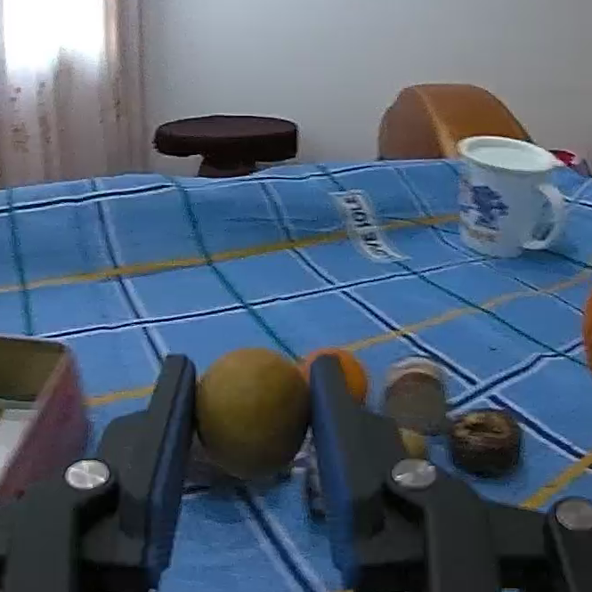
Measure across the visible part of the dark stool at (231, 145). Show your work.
Physical span ≈ 57.6 cm
Opposite edges: (154, 145), (296, 145)
Span in the image = 296 − 154 = 142 px
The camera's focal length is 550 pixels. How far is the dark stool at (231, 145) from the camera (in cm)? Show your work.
Distance = focal length × physical span / span in the image = 550 × 57.6 / 142 = 223.1 cm
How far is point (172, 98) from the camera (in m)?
2.63
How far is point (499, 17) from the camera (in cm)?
227.8
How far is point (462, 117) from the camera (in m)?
1.42
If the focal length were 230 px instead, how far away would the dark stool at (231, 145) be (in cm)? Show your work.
Distance = focal length × physical span / span in the image = 230 × 57.6 / 142 = 93.3 cm
